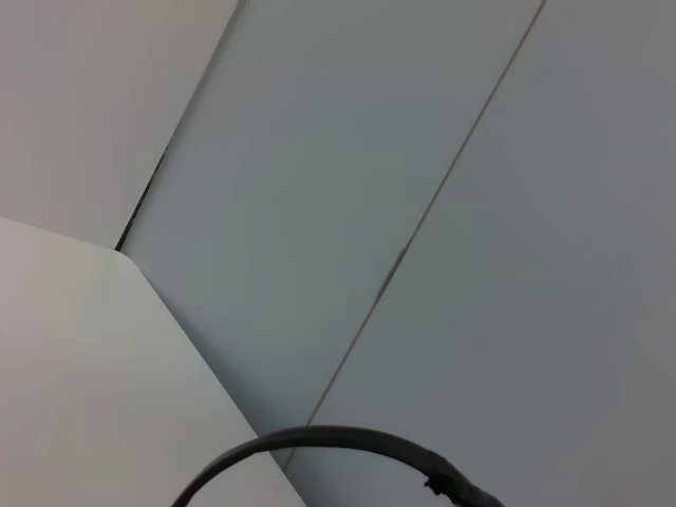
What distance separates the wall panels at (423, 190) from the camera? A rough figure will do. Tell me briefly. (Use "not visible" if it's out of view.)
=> 51 cm, roughly.
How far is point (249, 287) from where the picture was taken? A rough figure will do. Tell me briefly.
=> Approximately 63 cm.
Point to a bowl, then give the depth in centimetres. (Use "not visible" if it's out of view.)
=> not visible
